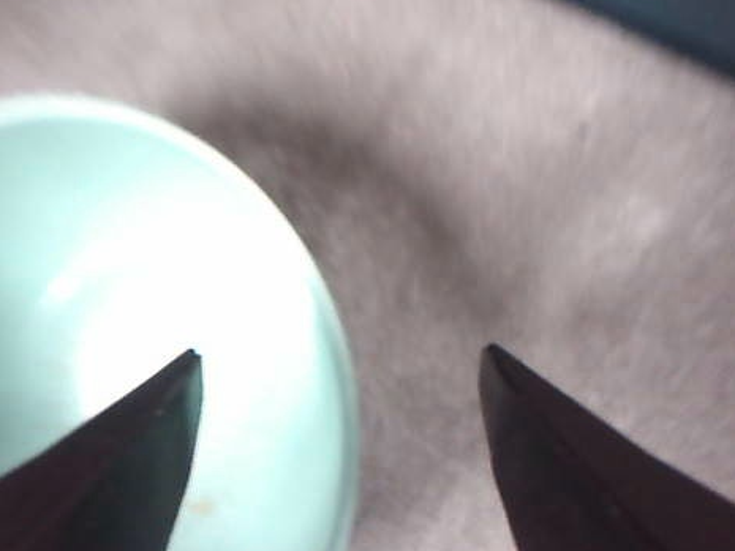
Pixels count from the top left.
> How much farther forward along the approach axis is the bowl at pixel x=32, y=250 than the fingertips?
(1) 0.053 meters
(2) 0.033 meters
(1)
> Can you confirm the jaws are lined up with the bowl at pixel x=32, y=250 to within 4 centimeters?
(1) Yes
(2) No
(2)
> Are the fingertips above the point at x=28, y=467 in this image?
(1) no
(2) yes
(2)
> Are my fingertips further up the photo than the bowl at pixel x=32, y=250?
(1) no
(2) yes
(1)
